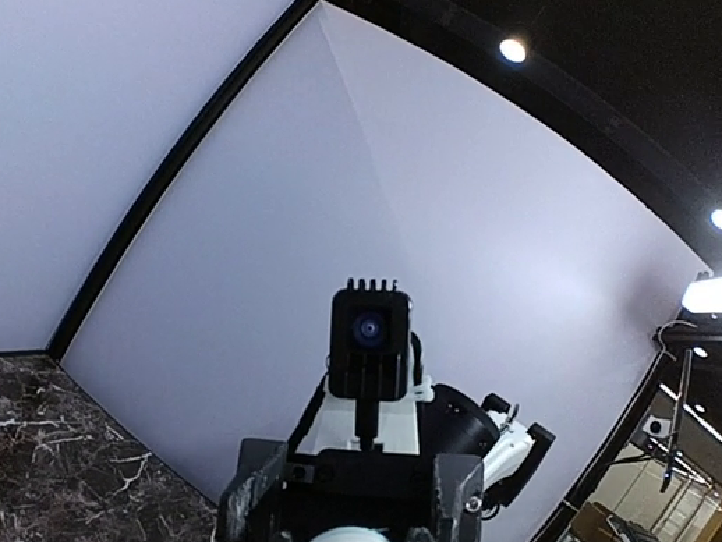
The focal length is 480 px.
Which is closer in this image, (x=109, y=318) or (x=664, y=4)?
(x=109, y=318)

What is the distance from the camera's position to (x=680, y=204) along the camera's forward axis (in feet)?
8.466

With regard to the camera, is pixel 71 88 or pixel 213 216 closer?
pixel 71 88

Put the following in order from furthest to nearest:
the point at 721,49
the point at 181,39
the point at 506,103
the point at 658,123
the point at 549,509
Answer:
the point at 658,123 > the point at 721,49 > the point at 506,103 > the point at 549,509 > the point at 181,39

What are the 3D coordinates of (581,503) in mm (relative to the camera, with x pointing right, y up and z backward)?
(425, -434, -768)

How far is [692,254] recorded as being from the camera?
821 mm

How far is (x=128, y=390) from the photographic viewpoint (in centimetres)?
85.3

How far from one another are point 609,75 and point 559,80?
0.297 m

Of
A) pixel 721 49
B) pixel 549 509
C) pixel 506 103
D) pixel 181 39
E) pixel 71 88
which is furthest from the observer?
pixel 721 49

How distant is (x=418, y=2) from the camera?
2.542 meters

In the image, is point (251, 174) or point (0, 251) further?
point (251, 174)

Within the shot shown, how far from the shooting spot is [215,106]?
902 millimetres

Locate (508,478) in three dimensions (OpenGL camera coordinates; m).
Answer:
(0.165, -0.228, -0.480)

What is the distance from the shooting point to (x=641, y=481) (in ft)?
14.453

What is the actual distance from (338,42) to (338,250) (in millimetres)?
441

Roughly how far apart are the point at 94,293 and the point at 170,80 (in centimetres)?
45.2

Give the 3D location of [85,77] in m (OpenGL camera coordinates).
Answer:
(-0.394, 0.287, -0.576)

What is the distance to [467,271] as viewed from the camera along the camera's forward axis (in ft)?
2.776

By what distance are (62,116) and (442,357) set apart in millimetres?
736

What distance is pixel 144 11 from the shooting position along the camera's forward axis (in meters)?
0.597

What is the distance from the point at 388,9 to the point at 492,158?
2611mm

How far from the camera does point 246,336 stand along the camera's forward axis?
33.59 inches

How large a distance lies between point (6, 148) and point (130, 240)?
1.284 feet
